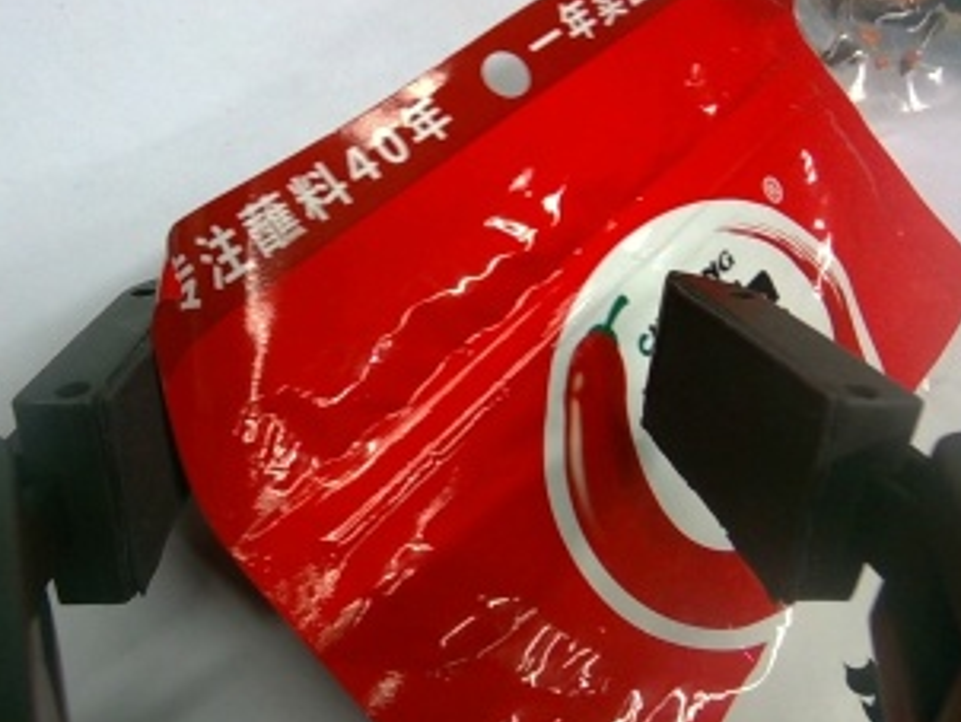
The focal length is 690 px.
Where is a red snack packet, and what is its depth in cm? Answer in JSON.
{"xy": [408, 332], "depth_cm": 9.6}
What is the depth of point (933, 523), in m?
0.064
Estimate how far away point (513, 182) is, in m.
0.107
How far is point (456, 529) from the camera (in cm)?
9.2
